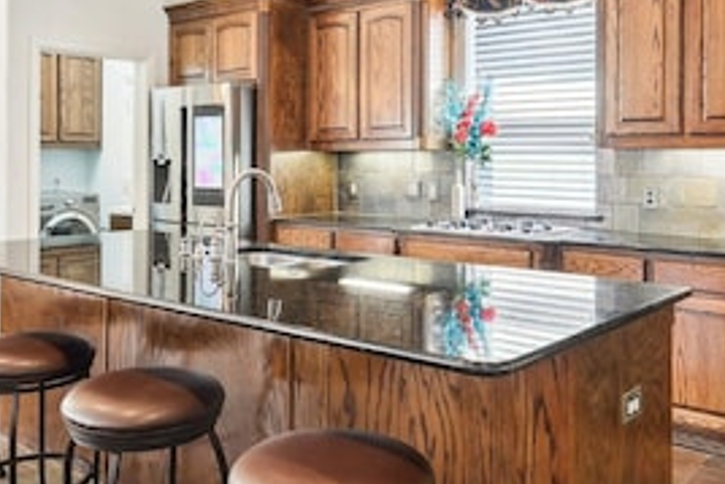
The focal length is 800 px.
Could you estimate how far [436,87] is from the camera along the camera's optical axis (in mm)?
4883

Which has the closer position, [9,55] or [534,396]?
[534,396]

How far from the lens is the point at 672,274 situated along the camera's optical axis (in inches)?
142

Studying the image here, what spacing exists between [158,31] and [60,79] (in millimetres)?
1296

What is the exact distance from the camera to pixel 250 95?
514cm

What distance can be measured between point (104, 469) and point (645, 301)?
2.20 meters

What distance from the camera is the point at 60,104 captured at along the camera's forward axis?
6453 millimetres

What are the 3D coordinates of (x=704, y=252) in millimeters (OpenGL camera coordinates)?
(1469, -32, -3478)

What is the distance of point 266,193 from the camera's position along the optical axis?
5.16 m

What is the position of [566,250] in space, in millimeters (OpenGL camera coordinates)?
(970, -23, -3845)

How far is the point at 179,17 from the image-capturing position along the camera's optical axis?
5.56m

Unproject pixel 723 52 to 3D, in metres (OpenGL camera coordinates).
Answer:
(1.65, 0.88, -3.61)

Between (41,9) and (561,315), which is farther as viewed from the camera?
(41,9)

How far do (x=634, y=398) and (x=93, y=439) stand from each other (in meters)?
1.41

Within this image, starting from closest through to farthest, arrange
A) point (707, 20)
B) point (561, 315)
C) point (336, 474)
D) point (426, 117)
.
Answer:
point (336, 474)
point (561, 315)
point (707, 20)
point (426, 117)

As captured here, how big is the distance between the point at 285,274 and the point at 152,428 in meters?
0.74

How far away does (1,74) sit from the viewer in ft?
16.0

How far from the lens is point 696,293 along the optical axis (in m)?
3.53

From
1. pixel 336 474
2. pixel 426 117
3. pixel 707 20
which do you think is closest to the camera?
pixel 336 474

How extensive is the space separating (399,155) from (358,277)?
2.81 metres

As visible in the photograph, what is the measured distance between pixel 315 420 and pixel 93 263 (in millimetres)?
1054

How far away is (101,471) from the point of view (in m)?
3.23
